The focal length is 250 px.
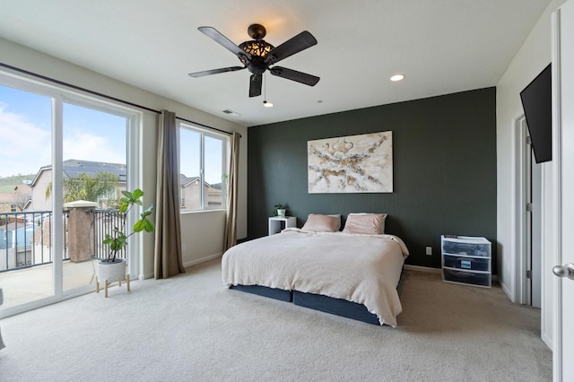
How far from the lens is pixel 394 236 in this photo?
12.5 feet

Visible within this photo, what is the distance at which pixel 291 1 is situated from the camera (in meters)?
1.94

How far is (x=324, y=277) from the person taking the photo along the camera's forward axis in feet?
8.18

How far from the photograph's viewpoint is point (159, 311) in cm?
262

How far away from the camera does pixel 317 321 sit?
2416mm

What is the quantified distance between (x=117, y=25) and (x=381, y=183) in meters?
3.93

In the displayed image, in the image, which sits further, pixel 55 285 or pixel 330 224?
pixel 330 224

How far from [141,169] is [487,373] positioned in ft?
13.8

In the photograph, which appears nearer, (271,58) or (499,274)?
(271,58)

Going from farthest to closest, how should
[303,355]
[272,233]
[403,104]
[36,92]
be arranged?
[272,233] → [403,104] → [36,92] → [303,355]

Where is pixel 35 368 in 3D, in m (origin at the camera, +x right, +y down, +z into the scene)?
(-1.75, 1.24, 1.77)

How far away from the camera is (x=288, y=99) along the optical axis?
4.01 metres

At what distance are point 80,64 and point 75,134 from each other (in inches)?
32.1

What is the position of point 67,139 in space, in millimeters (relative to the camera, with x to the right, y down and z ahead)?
(-2580, -607, 2984)

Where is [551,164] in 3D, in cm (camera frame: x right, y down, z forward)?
(215, -22, 206)

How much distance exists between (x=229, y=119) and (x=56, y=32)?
2960mm

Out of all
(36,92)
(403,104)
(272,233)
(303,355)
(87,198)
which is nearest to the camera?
(303,355)

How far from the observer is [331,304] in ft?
8.27

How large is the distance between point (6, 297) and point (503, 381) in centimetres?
435

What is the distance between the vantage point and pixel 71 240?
122 inches

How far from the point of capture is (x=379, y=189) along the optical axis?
4.30m

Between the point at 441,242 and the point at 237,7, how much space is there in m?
3.75

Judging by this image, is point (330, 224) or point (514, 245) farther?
point (330, 224)
